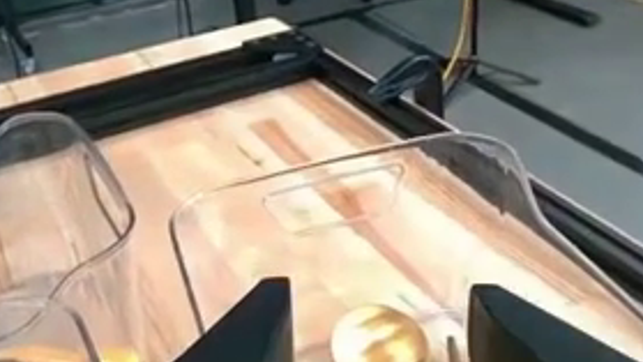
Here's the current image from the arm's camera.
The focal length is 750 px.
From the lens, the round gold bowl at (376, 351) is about 370 mm away.
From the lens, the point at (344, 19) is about 3300 mm away.
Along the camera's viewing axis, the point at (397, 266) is 460 mm out.
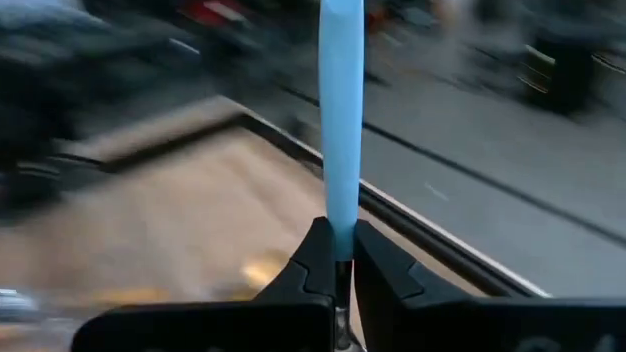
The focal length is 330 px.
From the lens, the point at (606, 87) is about 2174 mm away.
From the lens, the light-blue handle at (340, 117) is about 89 mm away.
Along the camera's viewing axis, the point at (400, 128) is 2322 mm out.
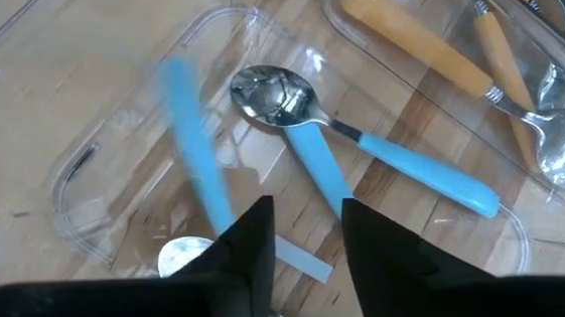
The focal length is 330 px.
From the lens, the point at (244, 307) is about 50 mm away.
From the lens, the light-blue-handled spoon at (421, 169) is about 162 mm away.
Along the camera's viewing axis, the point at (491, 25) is 187 mm out.
